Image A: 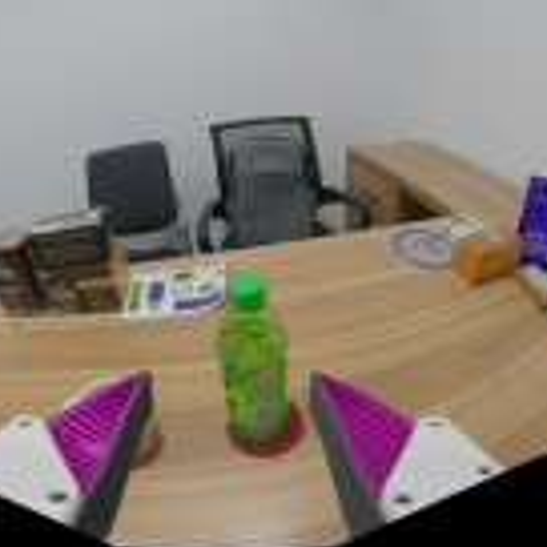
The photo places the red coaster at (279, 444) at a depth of 35.7 cm.
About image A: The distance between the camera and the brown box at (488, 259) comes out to 54.5 cm.
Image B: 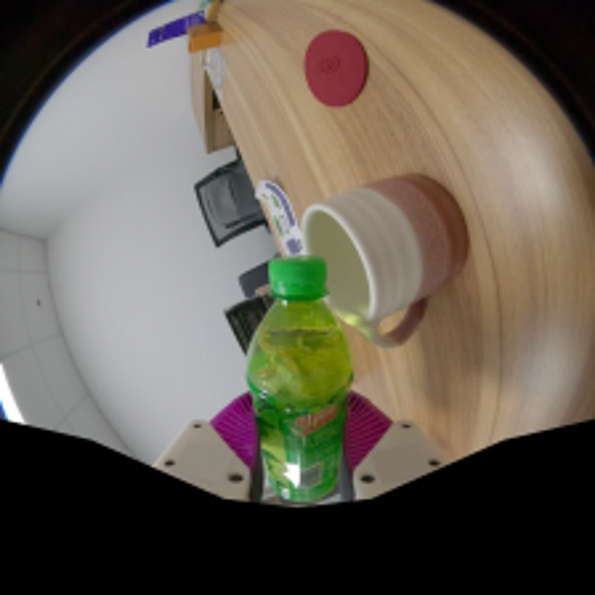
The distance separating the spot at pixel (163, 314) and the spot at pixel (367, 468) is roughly 176.1 cm.
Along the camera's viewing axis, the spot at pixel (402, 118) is 10.7 cm out.
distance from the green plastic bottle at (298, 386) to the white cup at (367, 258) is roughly 6.1 cm
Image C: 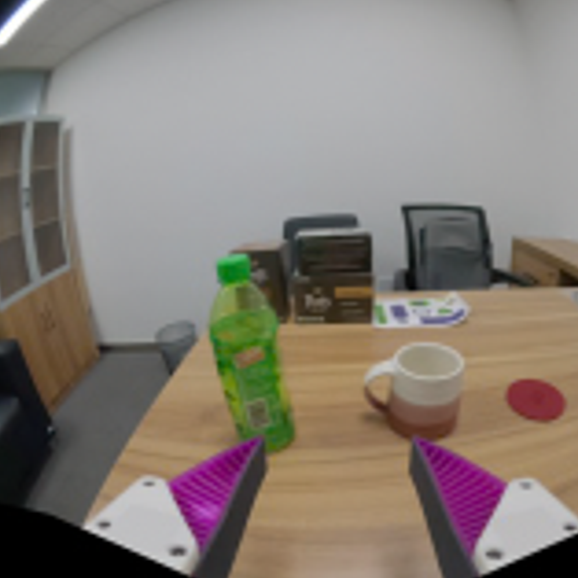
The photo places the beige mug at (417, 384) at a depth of 28.2 cm.
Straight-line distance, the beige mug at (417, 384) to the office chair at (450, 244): 113.9 cm.
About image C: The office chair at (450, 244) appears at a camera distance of 123.3 cm.
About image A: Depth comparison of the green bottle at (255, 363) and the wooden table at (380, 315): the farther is the wooden table.
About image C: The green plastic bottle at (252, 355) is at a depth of 27.4 cm.
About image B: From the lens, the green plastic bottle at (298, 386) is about 9.2 cm away.
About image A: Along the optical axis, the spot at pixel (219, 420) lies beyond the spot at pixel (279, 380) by 7.4 cm.
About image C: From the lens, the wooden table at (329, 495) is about 25.6 cm away.
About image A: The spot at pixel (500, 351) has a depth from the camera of 43.8 cm.
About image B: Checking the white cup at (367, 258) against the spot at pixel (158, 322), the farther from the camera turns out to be the spot at pixel (158, 322).
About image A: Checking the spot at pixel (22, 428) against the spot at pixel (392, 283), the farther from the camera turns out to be the spot at pixel (392, 283).
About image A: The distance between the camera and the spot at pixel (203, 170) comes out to 176.0 cm.
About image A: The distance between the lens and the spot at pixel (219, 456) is 34.5 cm.
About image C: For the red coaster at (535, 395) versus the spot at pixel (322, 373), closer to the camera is the red coaster at (535, 395).
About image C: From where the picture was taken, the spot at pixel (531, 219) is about 155.5 cm away.
